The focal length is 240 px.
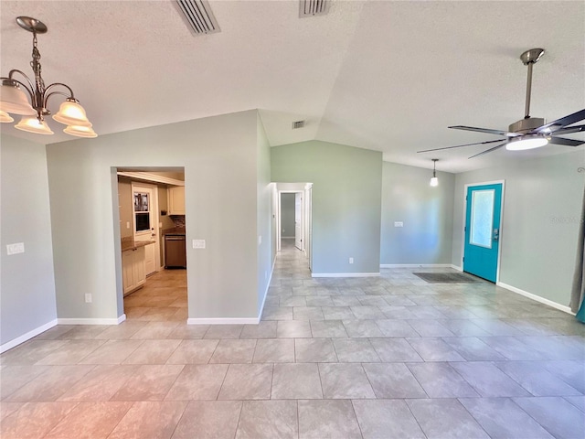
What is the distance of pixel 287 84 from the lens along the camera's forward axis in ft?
8.52

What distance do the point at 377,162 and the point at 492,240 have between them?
9.58 ft

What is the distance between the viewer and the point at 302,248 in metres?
8.74

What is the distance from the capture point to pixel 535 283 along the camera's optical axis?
413 cm

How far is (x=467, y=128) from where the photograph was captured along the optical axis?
1889 millimetres

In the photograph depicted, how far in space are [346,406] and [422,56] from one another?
9.80 ft

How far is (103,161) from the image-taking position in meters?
3.12

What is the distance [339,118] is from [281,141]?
1.51 meters

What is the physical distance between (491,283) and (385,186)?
3.06 meters

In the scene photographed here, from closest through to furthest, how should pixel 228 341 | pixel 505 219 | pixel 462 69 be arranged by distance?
1. pixel 462 69
2. pixel 228 341
3. pixel 505 219

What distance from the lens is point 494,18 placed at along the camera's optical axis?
1.60 m

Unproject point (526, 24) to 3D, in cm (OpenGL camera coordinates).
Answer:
(157, 131, -160)

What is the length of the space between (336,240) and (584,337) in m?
3.69

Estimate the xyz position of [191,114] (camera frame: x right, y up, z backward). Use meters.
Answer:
(-1.27, 1.31, -2.99)

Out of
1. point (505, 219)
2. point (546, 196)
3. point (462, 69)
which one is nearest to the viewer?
point (462, 69)

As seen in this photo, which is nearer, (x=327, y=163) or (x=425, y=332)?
(x=425, y=332)

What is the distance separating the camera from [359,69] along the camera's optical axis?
234cm

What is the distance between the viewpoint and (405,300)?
4066 mm

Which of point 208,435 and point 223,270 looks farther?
point 223,270

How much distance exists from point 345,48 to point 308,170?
10.5ft

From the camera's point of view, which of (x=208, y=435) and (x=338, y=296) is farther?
(x=338, y=296)

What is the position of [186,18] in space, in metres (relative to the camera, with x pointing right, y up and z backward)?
(-0.69, 1.30, -1.54)

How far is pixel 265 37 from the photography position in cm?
183
